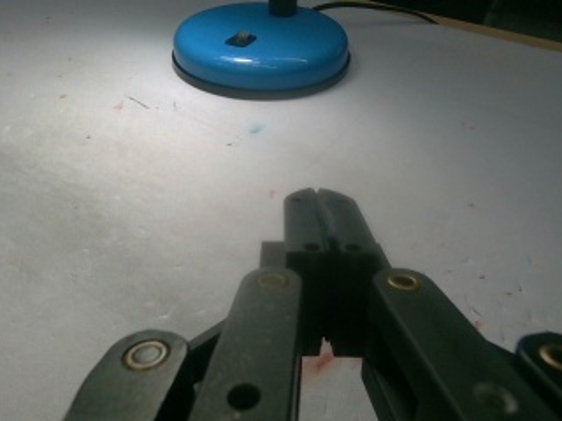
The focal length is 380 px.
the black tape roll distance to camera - Black tape roll not found.
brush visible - Nope.
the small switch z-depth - 27.6 centimetres.
